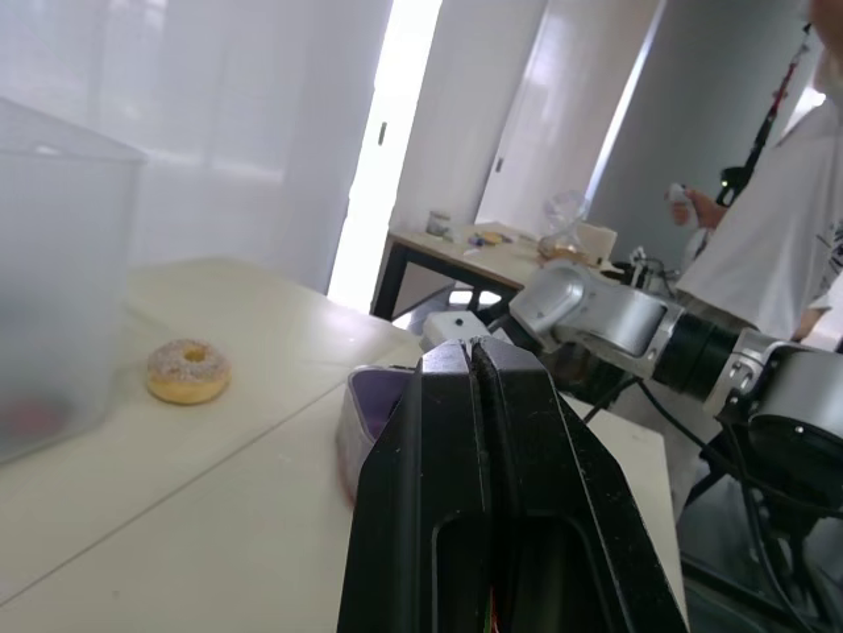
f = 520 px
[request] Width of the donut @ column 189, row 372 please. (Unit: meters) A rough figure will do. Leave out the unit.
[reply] 0.07
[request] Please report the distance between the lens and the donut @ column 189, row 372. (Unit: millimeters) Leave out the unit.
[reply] 479
